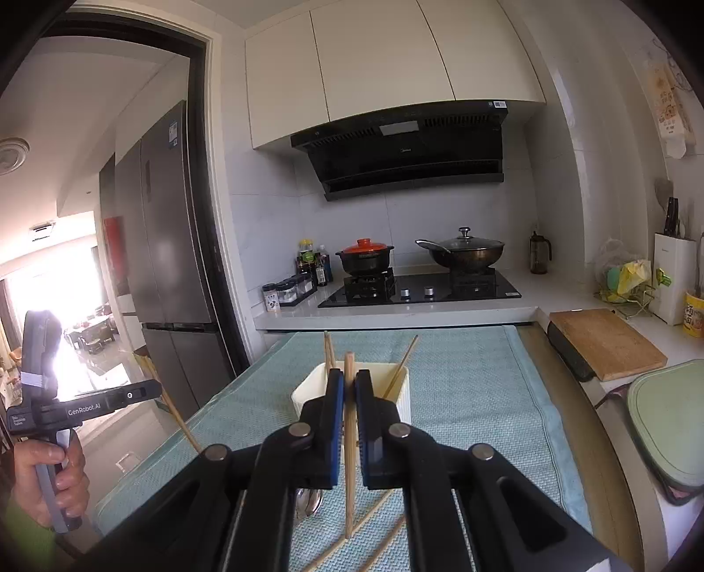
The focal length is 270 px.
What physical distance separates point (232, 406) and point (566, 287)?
1.17 meters

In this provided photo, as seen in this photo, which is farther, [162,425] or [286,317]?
[162,425]

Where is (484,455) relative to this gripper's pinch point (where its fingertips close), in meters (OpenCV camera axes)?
(0.036, 0.004, -0.071)

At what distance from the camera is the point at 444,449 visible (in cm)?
6.5

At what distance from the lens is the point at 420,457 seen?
2.41 inches

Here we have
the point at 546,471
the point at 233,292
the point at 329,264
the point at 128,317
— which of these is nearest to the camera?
the point at 546,471

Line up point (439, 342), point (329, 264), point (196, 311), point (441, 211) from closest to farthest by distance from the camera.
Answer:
point (439, 342)
point (196, 311)
point (441, 211)
point (329, 264)

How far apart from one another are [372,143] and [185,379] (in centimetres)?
159.0

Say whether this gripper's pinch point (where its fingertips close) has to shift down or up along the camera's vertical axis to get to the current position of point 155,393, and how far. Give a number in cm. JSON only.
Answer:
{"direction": "down", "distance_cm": 5.5}

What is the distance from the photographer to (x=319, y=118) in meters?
0.91

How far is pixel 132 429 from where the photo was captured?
1582mm

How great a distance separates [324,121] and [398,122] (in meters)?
0.30

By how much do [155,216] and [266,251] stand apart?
2.040ft

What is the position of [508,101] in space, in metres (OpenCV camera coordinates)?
(0.613, -0.771, 0.670)

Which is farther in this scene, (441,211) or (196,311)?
(441,211)

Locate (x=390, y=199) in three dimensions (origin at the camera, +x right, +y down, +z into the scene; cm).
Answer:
(22.1, -53.9, 130.1)

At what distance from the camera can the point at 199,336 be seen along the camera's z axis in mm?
1135

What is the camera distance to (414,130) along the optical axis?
0.96 m

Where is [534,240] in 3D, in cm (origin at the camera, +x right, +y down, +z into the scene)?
(86.7, -29.5, 101.4)

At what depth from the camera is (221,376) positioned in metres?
1.17

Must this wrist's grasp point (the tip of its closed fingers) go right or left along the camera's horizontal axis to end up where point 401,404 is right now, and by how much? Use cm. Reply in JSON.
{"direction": "right", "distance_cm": 7.4}

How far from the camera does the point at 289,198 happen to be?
4.429 feet

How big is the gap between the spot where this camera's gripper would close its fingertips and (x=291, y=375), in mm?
612

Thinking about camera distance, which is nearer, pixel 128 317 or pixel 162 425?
pixel 162 425

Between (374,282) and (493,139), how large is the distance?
847 millimetres

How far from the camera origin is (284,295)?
1.13 metres

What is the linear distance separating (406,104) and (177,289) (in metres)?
1.27
